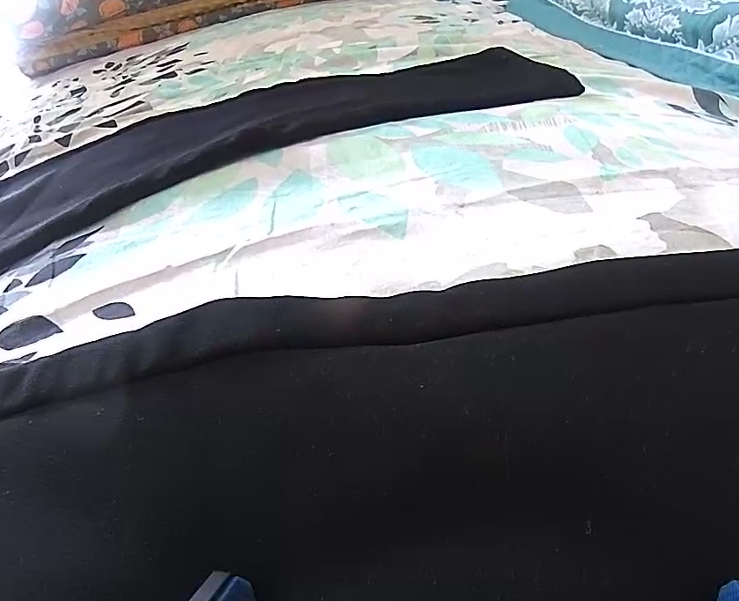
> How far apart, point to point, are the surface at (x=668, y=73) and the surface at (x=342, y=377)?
Roughly 45.8 cm
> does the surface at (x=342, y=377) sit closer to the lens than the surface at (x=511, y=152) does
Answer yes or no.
Yes
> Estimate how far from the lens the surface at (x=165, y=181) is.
Roughly 28.3 cm
